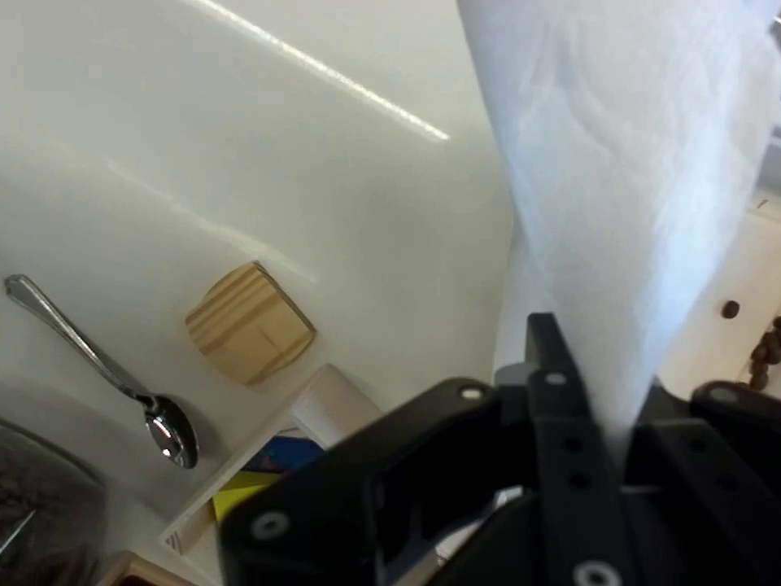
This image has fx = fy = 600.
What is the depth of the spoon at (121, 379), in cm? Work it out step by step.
Physical size ~ 16.4 cm
Opposite edges: (18, 274), (197, 457)
Size in pixels = sqrt((197 - 18)**2 + (457 - 274)**2) = 256 px
Distance = focal length * physical size / size in pixels = 600 * 16.4 / 256 = 38.4 cm
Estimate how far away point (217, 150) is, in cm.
34.0
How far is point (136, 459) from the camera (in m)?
0.417
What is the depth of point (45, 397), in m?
0.412
